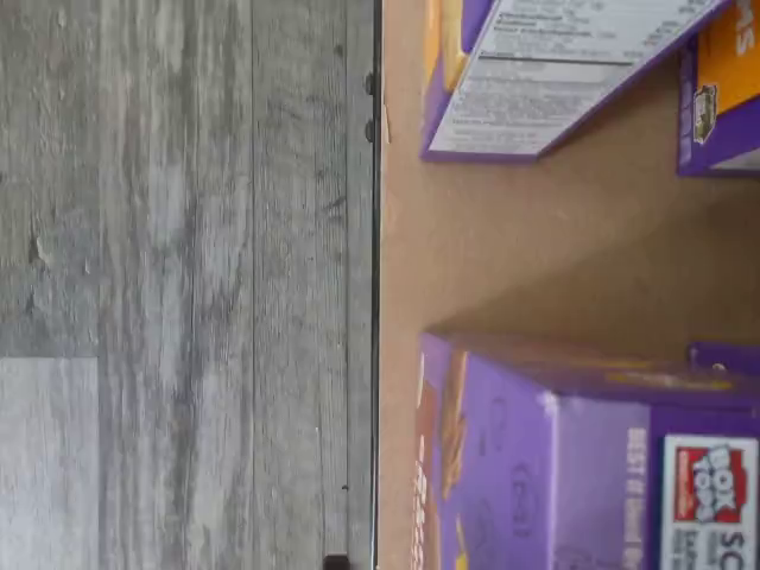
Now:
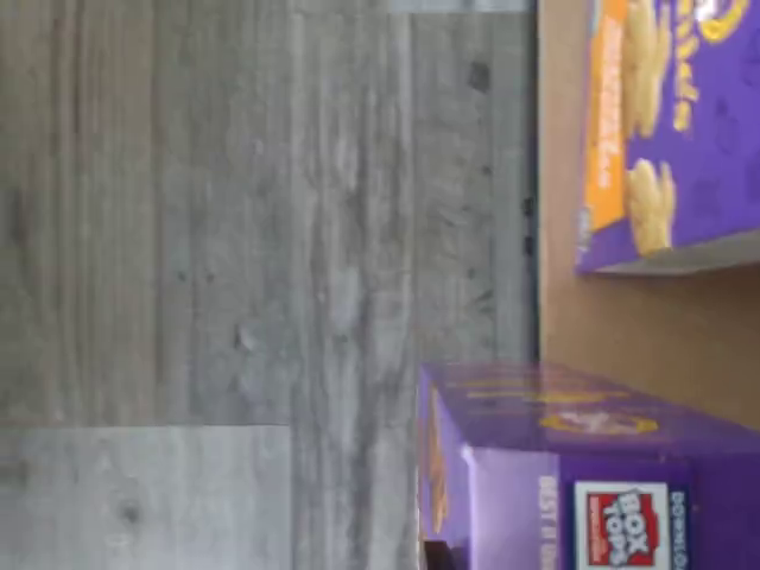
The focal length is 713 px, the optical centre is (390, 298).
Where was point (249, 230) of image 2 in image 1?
[48, 119]
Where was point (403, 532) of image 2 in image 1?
[233, 479]
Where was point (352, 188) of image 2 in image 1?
[175, 68]
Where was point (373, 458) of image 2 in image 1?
[200, 395]
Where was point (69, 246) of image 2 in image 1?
out of view
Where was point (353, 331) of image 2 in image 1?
[177, 244]
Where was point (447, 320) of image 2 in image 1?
[290, 231]
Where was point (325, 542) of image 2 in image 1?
[141, 494]
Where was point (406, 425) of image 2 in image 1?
[241, 356]
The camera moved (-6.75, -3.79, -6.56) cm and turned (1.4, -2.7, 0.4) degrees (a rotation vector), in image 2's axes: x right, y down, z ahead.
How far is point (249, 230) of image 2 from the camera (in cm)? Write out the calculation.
Same point in image 1: (48, 119)
Lens distortion: small
Without the rotation = (48, 119) rotated by (-1.4, 2.7, -0.4) degrees = (89, 143)
Parallax in x = 89 − 249 = -160 px
Pixels from centre = 89 − 390 = -301 px
Depth = (focal length × move right − pixels from centre × move ahead) ÷ parallax = (713 × (-6.75) − (-301) × (-6.56)) ÷ (-160) = (-4812.75 − 1974.56) ÷ (-160) = -6787.31 ÷ (-160) = 42.4 cm
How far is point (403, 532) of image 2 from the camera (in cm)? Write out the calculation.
Same point in image 1: (233, 479)
Lens distortion: small
Without the rotation = (233, 479) rotated by (-1.4, 2.7, -0.4) degrees = (268, 497)
Parallax in x = 268 − 403 = -135 px
Pixels from centre = 268 − 390 = -122 px
Depth = (focal length × move right − pixels from centre × move ahead) ÷ parallax = (713 × (-6.75) − (-122) × (-6.56)) ÷ (-135) = (-4812.75 − 800.32) ÷ (-135) = -5613.07 ÷ (-135) = 41.6 cm
